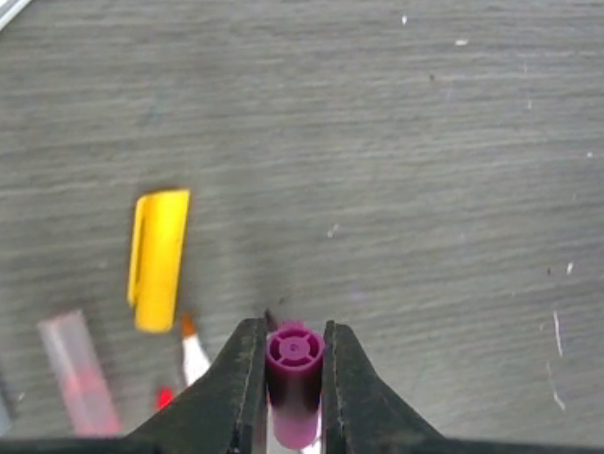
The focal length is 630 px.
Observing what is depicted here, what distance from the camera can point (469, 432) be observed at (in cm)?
22.7

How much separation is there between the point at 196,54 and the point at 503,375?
15.4cm

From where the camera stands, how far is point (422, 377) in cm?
22.0

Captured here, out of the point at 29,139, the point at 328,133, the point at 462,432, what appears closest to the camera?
the point at 29,139

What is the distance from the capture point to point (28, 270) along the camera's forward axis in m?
0.182

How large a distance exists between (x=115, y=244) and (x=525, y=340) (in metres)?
0.149

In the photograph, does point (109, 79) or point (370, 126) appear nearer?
point (109, 79)

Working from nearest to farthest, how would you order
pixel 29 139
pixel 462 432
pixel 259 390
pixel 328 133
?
1. pixel 259 390
2. pixel 29 139
3. pixel 328 133
4. pixel 462 432

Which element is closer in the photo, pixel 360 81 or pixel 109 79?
pixel 109 79

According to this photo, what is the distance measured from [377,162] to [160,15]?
0.080 metres

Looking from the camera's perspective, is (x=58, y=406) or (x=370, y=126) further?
(x=370, y=126)

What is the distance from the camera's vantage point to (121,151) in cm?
18.7

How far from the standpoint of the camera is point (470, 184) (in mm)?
220

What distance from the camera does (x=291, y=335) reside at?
0.422 ft

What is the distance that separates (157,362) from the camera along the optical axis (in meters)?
0.194

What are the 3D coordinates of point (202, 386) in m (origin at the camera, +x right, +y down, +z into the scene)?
(-0.016, 0.026, 0.101)

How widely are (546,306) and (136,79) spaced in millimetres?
163

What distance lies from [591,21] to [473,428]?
0.498ft

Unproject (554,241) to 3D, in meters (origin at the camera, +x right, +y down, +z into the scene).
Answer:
(0.092, 0.005, 0.231)

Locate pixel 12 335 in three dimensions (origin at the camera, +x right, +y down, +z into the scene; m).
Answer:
(-0.085, 0.032, 0.182)

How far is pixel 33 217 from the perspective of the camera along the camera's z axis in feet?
0.597

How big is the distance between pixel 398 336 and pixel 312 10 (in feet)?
0.361

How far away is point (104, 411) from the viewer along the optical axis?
0.603 ft
